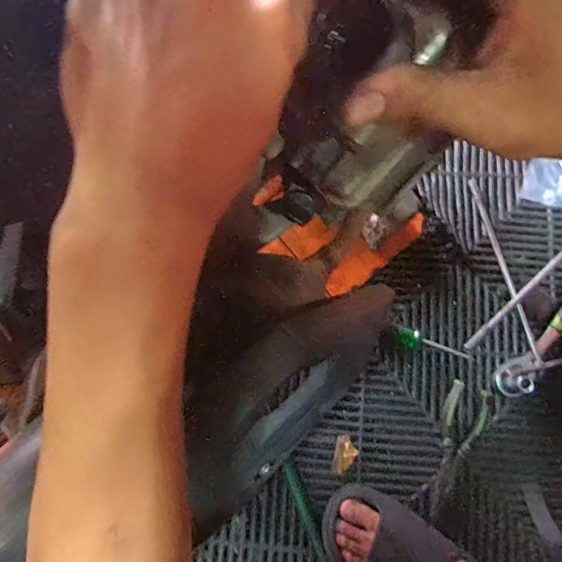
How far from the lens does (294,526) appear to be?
1.921 feet

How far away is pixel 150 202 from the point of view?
0.149 meters

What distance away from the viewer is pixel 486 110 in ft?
0.542

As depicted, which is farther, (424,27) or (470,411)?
(470,411)

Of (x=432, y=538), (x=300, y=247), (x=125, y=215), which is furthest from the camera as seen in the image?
(x=432, y=538)

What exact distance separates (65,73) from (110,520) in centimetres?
16.7

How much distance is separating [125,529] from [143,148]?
14.6 centimetres

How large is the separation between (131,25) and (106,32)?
0.035ft

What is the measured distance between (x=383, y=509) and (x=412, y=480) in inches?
2.28

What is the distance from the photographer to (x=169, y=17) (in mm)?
128

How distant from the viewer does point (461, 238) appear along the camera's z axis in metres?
0.670

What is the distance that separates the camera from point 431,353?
2.090 feet

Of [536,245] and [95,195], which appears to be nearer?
[95,195]

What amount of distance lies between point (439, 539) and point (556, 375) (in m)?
0.286

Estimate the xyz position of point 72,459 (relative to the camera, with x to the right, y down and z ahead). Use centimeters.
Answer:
(-7.9, 6.8, 16.1)

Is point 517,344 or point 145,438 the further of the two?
point 517,344

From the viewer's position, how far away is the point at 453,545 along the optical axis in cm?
56.5

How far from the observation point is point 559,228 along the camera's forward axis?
673 millimetres

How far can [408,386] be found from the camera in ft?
2.051

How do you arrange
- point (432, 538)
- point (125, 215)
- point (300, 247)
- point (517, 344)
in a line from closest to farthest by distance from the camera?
point (125, 215), point (300, 247), point (432, 538), point (517, 344)

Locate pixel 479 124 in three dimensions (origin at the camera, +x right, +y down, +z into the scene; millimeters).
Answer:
(79, -62, 169)

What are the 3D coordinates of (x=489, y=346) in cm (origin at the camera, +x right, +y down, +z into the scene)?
(31.3, 9.8, 63.9)

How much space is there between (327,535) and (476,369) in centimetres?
31.5
